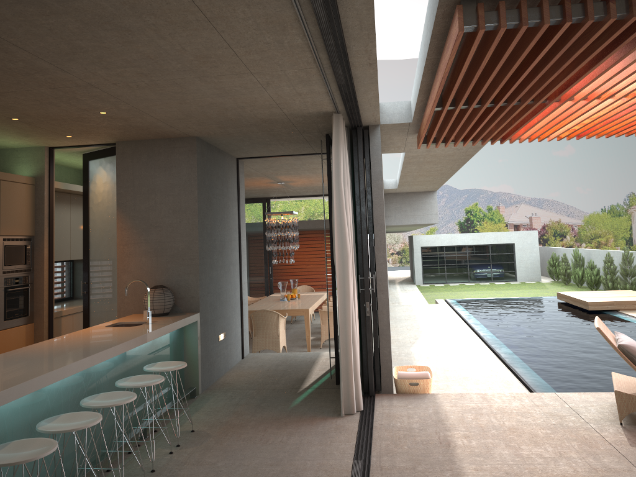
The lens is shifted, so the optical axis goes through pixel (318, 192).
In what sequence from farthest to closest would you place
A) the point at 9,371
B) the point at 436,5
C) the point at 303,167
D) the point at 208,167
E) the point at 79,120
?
the point at 303,167
the point at 208,167
the point at 79,120
the point at 9,371
the point at 436,5

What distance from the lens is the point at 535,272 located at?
30106mm

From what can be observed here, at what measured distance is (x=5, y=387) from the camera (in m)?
3.14

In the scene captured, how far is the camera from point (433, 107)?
184 inches

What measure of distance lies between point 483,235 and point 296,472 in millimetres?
28241

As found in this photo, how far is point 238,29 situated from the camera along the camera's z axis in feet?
10.9

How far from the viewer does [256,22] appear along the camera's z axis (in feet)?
10.6

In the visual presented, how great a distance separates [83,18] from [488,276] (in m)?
30.1

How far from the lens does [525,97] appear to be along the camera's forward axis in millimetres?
4620

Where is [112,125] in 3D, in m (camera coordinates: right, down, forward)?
(-2.15, -0.70, 5.75)

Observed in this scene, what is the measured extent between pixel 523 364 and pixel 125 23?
24.9 ft

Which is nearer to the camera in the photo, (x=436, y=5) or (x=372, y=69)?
(x=436, y=5)

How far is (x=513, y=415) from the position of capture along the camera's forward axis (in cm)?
508

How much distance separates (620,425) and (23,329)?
6.23 metres

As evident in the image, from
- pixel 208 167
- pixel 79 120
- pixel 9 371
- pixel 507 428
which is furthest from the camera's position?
pixel 208 167

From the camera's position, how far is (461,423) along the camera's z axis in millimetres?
4937

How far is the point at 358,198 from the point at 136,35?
3370 mm

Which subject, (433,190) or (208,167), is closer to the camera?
(208,167)

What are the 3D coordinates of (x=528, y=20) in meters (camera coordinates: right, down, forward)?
(1.14, -0.93, 2.96)

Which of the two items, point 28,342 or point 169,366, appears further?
point 28,342

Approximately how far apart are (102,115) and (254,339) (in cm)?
513

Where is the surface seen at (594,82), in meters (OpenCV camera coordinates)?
(2.16, -0.86, 4.29)

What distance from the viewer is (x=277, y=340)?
9.14m
